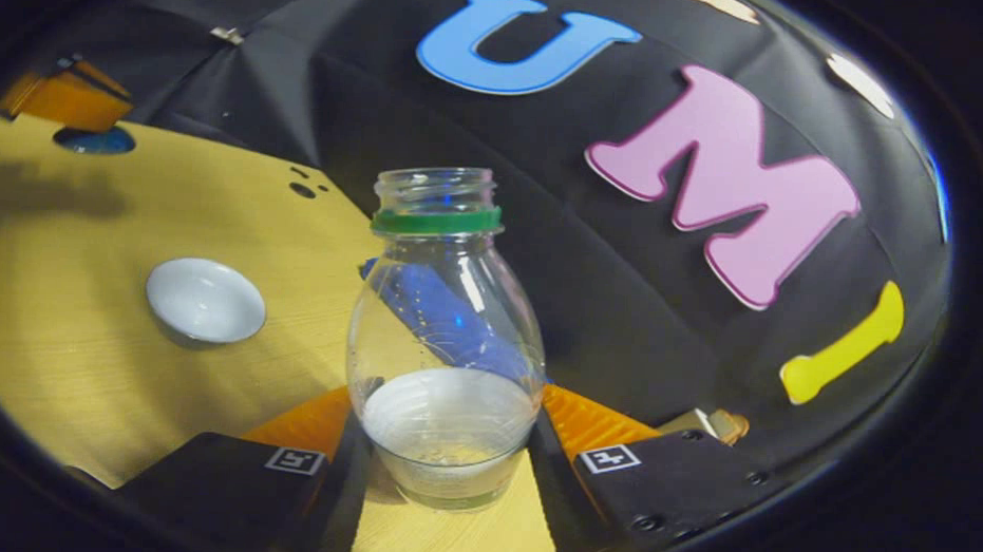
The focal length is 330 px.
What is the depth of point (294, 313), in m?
0.263
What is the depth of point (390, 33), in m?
0.463
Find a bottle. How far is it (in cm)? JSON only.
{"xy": [442, 338], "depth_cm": 8.0}
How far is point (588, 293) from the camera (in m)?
0.447
